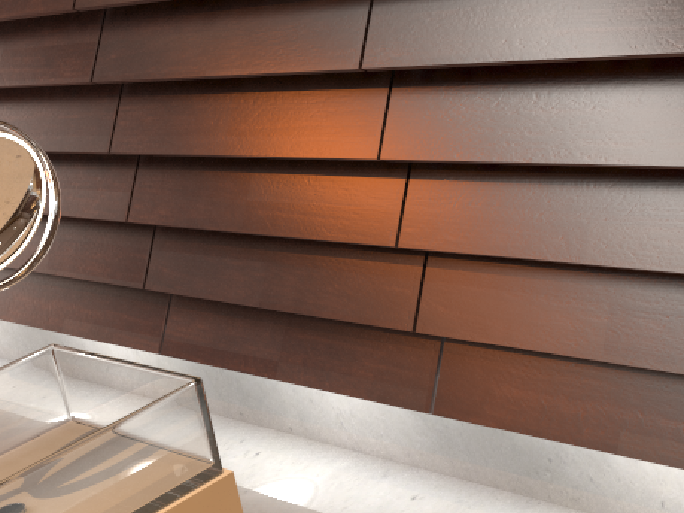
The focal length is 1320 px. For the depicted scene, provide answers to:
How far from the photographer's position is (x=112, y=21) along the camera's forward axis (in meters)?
3.32

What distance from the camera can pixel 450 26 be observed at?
8.12 feet

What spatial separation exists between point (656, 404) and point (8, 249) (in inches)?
57.1

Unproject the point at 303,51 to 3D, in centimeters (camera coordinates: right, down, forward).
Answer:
(-8, -43, 277)

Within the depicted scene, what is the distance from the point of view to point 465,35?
2445 millimetres

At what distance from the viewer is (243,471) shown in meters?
3.40

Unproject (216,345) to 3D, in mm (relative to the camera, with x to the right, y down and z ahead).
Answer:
(-322, 226, 3395)

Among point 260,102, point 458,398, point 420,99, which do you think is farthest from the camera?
point 260,102

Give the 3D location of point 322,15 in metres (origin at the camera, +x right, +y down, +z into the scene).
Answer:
(-0.04, -0.50, 2.74)

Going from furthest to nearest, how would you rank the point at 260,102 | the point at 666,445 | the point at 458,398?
the point at 260,102 → the point at 458,398 → the point at 666,445

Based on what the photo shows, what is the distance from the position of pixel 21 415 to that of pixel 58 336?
2582 mm

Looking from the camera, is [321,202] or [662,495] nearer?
[662,495]

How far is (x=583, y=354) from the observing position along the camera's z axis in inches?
98.0

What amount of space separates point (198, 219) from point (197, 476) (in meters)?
1.69

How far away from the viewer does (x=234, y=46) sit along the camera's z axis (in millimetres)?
2939

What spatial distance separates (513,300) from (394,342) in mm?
416

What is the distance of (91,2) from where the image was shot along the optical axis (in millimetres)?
3229

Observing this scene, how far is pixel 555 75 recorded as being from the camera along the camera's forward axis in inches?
94.6

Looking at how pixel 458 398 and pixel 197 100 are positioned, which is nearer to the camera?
pixel 458 398

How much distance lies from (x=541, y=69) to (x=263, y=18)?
2.39 feet

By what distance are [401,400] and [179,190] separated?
820mm

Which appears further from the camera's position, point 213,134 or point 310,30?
point 213,134

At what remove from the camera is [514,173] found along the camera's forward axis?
2.55 meters
